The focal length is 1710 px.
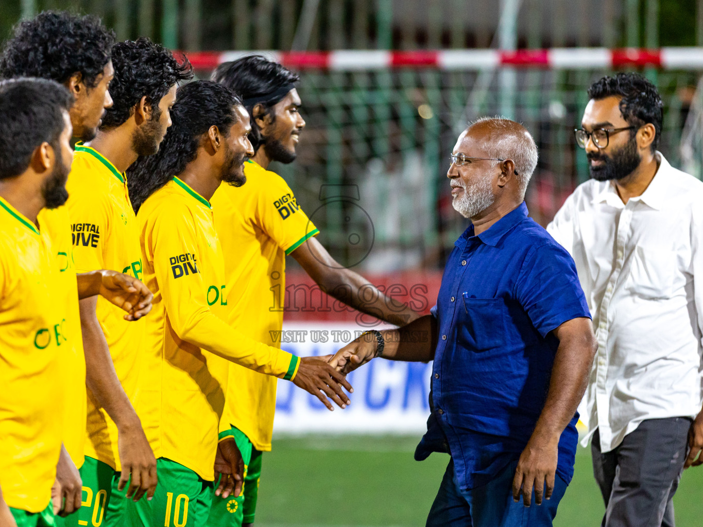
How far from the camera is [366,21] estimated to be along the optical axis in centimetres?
2767

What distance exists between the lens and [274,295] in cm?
750

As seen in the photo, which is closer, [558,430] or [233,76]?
[558,430]

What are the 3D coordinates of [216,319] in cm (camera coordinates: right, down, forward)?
(-49, 20, 615)

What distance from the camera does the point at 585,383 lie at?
19.0ft

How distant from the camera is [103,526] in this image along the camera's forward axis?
238 inches

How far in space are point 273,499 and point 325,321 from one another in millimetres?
4934

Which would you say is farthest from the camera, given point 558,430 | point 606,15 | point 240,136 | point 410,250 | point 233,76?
point 606,15

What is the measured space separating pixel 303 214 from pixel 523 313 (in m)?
1.70

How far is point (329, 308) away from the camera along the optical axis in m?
16.0

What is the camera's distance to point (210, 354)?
6.73 metres

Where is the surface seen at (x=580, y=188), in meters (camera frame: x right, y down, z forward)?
(1.09, -0.36, 8.15)

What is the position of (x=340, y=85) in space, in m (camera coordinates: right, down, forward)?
(-0.13, -2.14, 20.48)

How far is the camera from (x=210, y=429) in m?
6.54

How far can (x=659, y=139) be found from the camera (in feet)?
26.1

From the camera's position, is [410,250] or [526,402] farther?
[410,250]

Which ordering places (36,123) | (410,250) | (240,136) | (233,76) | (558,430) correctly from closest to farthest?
(36,123) → (558,430) → (240,136) → (233,76) → (410,250)

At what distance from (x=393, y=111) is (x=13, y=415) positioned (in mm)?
15926

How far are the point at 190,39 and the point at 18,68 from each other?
59.7 feet

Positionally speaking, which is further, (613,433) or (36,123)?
(613,433)

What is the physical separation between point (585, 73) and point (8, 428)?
1650cm

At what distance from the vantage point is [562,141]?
63.1 feet

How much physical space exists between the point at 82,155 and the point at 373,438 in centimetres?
967
